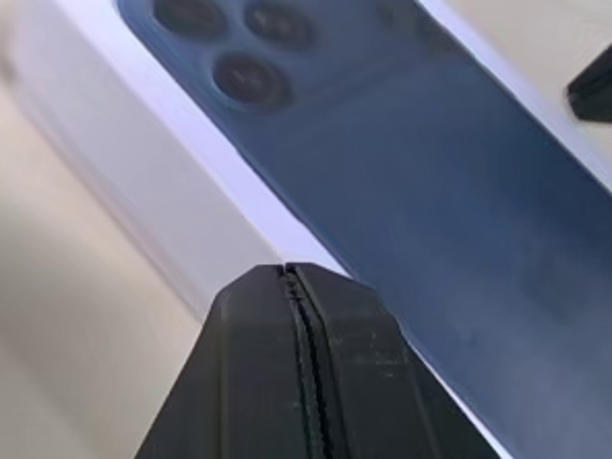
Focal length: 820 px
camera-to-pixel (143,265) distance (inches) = 6.1
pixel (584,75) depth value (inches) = 8.1
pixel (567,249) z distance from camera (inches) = 6.7
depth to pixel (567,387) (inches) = 5.7
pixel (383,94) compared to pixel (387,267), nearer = pixel (387,267)
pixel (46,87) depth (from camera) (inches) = 6.1
